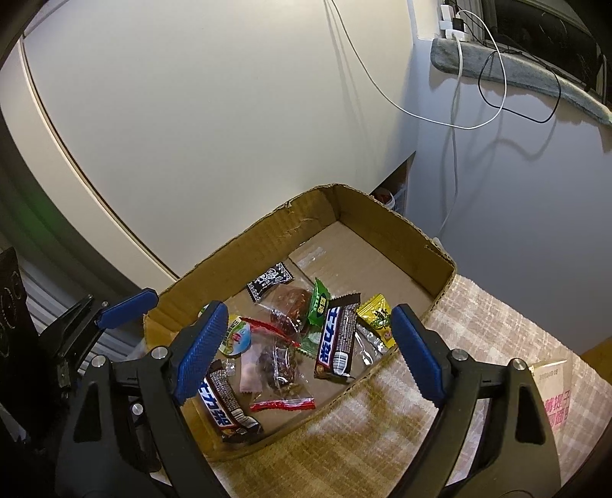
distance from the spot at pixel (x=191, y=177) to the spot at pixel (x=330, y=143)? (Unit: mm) 218
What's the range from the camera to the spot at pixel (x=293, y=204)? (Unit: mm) 250
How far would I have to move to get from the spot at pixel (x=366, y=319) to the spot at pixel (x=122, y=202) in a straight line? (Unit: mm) 259
